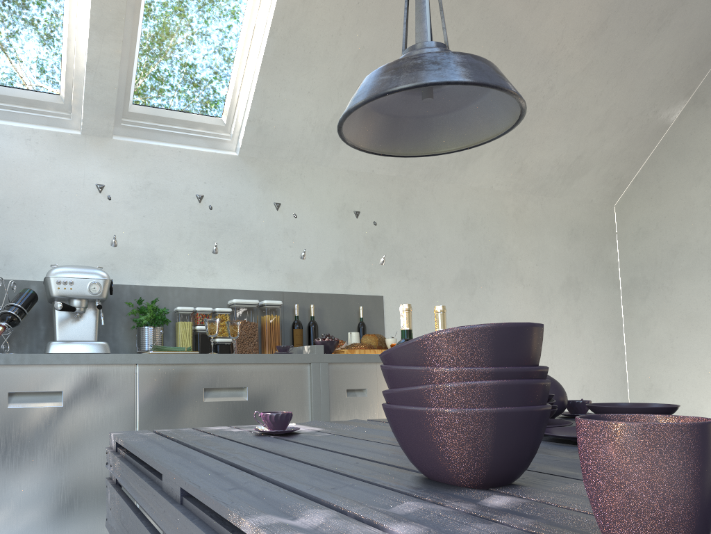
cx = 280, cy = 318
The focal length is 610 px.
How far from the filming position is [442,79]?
48.0 inches

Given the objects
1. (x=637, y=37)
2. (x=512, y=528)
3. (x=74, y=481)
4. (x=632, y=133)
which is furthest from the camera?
(x=632, y=133)

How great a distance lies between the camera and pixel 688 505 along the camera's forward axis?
449 millimetres

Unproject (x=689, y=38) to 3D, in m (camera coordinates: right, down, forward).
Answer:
(2.93, -1.99, 4.33)

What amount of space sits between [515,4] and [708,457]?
409cm

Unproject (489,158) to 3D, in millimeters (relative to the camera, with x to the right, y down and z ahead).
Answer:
(1584, -1204, 4558)

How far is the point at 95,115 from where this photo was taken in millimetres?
3528

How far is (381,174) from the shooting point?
4380 mm

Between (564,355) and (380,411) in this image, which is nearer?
(380,411)

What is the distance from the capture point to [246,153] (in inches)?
156

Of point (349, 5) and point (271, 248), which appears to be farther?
point (271, 248)

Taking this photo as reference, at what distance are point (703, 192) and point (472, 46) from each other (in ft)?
7.33

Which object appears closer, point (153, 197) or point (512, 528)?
point (512, 528)

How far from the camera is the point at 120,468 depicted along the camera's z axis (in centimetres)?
138

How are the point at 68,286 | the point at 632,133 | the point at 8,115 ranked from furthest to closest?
the point at 632,133
the point at 8,115
the point at 68,286

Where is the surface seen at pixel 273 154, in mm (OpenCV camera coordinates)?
(-37, -1087, 4028)

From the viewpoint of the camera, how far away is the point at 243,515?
0.65 m

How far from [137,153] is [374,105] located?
248 centimetres

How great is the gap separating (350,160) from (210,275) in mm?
1320

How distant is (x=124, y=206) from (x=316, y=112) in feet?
4.48

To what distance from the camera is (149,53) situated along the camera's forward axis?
11.6ft

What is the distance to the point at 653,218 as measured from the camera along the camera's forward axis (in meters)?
4.97

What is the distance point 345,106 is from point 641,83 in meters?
2.34
